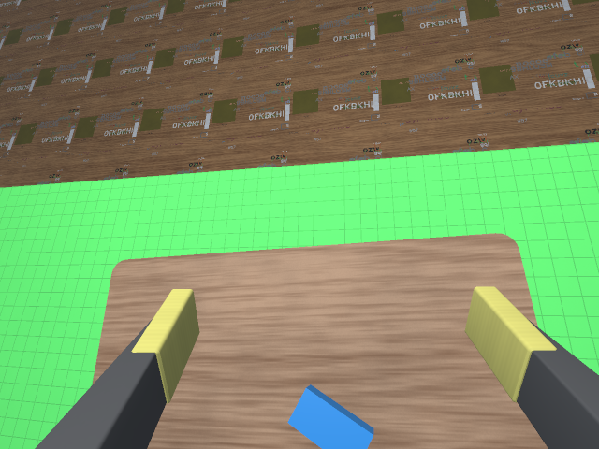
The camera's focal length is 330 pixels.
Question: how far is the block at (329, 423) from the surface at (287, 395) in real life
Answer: 0.04 m.

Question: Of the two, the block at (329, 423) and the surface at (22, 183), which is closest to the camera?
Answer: The block at (329, 423).

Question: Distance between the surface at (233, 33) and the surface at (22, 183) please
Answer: 1.17 m.

